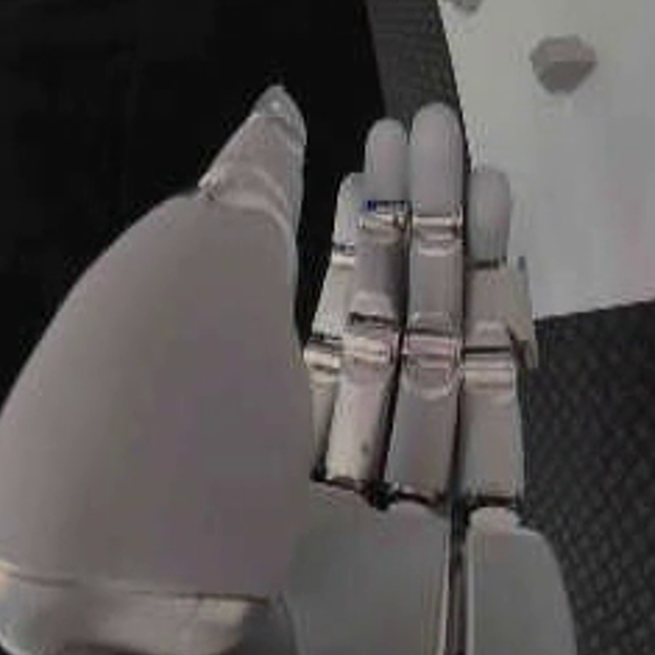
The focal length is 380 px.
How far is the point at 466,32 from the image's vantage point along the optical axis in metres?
0.197

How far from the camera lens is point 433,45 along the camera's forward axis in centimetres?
25.1

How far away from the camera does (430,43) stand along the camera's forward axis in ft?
0.836

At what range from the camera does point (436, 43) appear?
0.806 feet

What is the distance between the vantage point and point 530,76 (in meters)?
0.153
